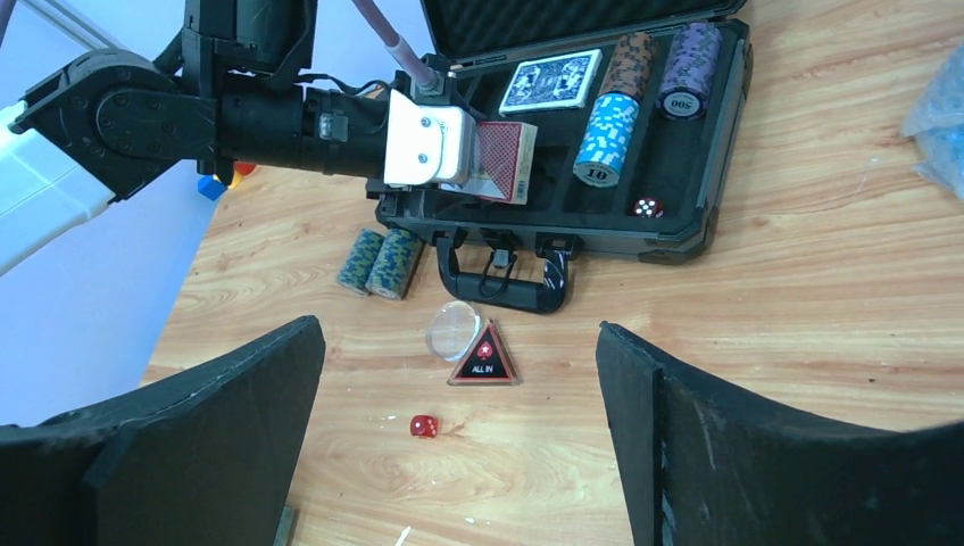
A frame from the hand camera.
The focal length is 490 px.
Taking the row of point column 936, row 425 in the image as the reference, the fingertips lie above it.
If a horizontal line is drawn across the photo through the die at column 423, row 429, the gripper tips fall above it.
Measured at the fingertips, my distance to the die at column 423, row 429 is 11.5 in.
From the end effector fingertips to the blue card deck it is 14.9 in.
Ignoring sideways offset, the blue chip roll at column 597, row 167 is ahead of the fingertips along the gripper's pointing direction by 9.0 in.
